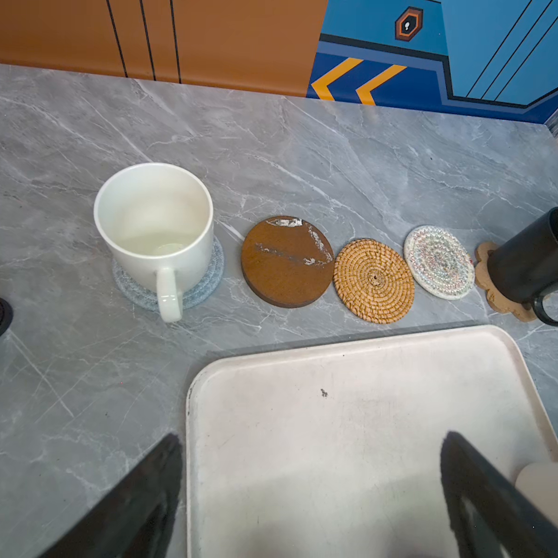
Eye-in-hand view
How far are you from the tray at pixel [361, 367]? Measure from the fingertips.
Approx. 9.9 inches.

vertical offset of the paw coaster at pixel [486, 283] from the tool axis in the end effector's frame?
Down by 4.6 inches.

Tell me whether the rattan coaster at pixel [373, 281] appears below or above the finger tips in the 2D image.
Above.

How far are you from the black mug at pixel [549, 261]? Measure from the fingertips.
Approx. 15.3 inches.

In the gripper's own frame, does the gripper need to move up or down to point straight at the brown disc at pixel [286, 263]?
Down.

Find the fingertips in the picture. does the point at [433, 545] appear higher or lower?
Lower.

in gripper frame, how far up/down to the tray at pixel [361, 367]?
Down by 5.8 inches.

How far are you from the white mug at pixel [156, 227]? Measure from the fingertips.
Approx. 10.7 inches.

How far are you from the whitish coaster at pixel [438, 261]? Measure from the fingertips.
Approx. 14.8 inches.

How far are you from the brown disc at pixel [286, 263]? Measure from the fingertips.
Approx. 10.7 inches.

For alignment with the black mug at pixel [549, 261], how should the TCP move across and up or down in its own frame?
Right by 10.9 inches / down by 2.4 inches.

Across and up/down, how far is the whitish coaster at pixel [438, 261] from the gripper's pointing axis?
Right by 6.9 inches / down by 3.5 inches.

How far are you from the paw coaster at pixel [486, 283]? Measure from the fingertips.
Approx. 16.3 inches.

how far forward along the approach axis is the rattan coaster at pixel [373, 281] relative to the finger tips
Approx. 10.9 inches.

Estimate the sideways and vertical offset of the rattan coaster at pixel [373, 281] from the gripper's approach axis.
Right by 3.0 inches / down by 3.6 inches.

